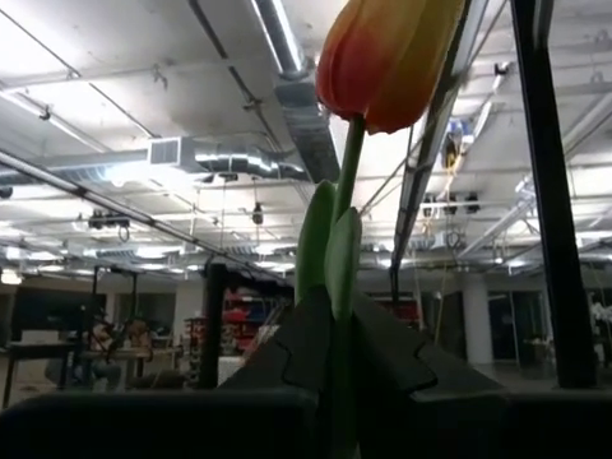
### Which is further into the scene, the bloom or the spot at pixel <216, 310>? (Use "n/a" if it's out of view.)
spot at pixel <216, 310>

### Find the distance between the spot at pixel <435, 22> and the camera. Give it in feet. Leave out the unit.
0.3

